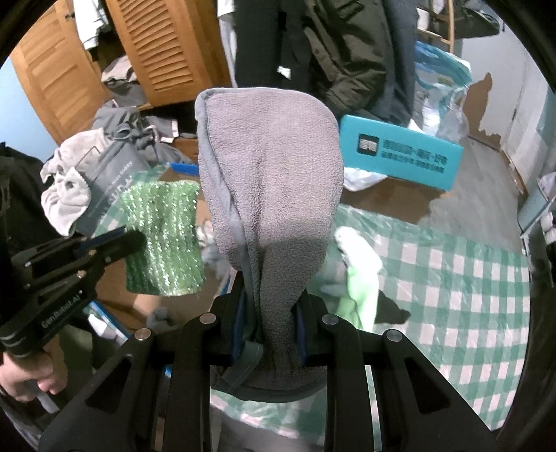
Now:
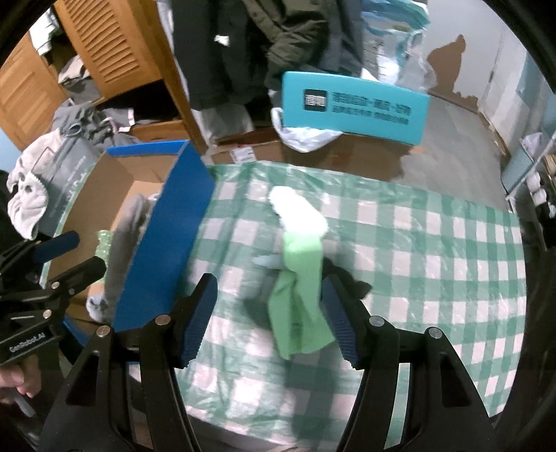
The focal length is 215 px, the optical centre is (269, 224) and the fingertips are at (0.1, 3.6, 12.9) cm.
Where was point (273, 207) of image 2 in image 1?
[338, 244]
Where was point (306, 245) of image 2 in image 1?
[365, 279]
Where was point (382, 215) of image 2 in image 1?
[420, 255]
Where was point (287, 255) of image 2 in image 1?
[350, 285]
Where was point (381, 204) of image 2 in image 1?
[420, 247]
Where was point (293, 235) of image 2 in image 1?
[355, 269]
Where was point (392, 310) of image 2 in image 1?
[422, 334]
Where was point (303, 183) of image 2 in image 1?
[360, 224]
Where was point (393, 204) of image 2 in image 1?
[429, 247]
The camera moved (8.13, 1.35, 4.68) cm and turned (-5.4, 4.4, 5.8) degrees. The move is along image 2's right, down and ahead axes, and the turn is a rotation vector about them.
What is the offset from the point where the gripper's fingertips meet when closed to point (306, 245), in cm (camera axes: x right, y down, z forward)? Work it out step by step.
Same point in image 1: (365, 279)
Lens distortion: too large to triangulate
Depth by eye ≈ 25.6 cm
Right of the camera = (x - centre x) · depth / focal length = (306 - 269) · 25.6 / 215 = 4.4 cm
Down from the camera = (y - centre y) · depth / focal length = (245 - 224) · 25.6 / 215 = 2.5 cm
From the fingertips = (right, down, depth) - fingertips = (4.4, 2.5, 25.6) - (0.1, 3.6, 12.9) = (4.3, -1.1, 12.7) cm
Would the fingertips close on that exact spot? no
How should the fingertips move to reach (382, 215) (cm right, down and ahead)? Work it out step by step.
Same point in image 1: (420, 255)
Lens distortion: too large to triangulate
Depth by eye ≈ 29.2 cm
Right of the camera ≈ 17.0 cm
Down from the camera ≈ -1.5 cm
From the fingertips = (right, down, depth) - fingertips = (17.0, -1.5, 29.2) - (0.1, 3.6, 12.9) = (16.9, -5.1, 16.3) cm
Would the fingertips close on that exact spot? no
